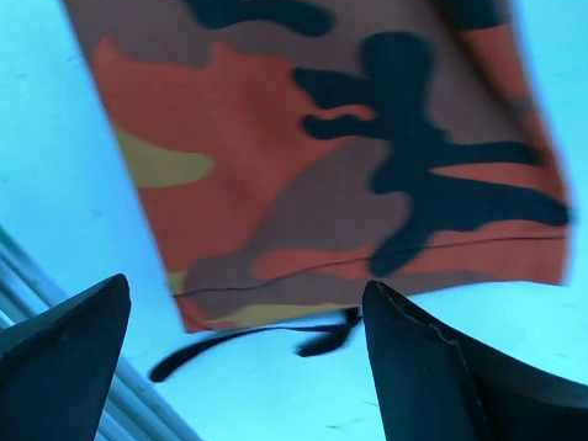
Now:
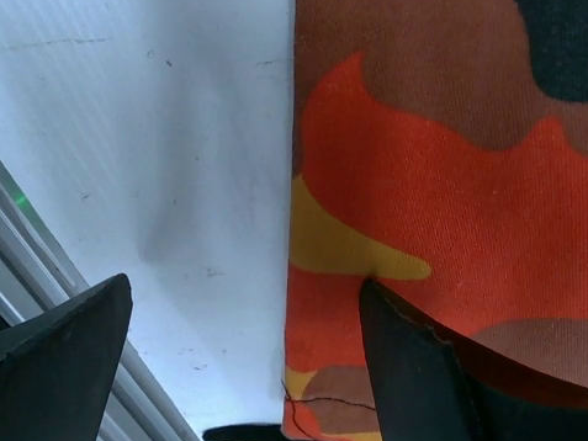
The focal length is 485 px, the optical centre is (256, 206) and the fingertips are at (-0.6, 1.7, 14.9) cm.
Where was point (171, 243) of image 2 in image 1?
[65, 191]
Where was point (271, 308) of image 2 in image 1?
[140, 224]
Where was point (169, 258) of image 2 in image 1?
[69, 207]
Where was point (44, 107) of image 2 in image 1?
out of view
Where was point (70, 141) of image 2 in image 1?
out of view
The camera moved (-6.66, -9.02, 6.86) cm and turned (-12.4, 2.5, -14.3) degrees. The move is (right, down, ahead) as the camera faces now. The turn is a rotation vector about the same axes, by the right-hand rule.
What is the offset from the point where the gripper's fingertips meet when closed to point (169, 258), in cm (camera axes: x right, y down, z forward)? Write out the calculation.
Match in image 1: (69, 207)
Lens distortion: small
Corrected for the turn = (69, 207) rotated by (12.4, -2.5, 14.3) degrees = (57, 48)
Shift in y = 48 - 258 = -210 px
Pixels from centre = 48 - 206 = -158 px
Depth = (focal length * move down - pixels from centre * move ahead) / shift = (485 * (-9.02) - (-158) * 6.86) / (-210) = (-4374.7 - (-1083.88)) / (-210) = -3290.82 / (-210) = 15.7 cm
Right of the camera = (x - centre x) * depth / focal length = (169 - 256) * 15.7 / 485 = -2.8 cm
Down from the camera = (y - centre y) * depth / focal length = (258 - 206) * 15.7 / 485 = 1.7 cm
From the fingertips = (right, down, depth) - fingertips = (-2.8, 1.7, 15.7) - (-0.6, 1.7, 14.9) = (-2.2, 0.0, 0.8) cm
If I closed now, would that point be between the fingertips? maybe
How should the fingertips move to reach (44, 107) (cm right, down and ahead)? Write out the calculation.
Match in image 1: out of view, so can't triangulate
Depth by eye ~ 13.3 cm
Right of the camera = (x - centre x) * depth / focal length = (44 - 256) * 13.3 / 485 = -5.8 cm
Down from the camera = (y - centre y) * depth / focal length = (107 - 206) * 13.3 / 485 = -2.7 cm
From the fingertips = (right, down, depth) - fingertips = (-5.8, -2.7, 13.3) - (-0.6, 1.7, 14.9) = (-5.2, -4.4, -1.6) cm
If I closed now, would that point be between the fingertips? no
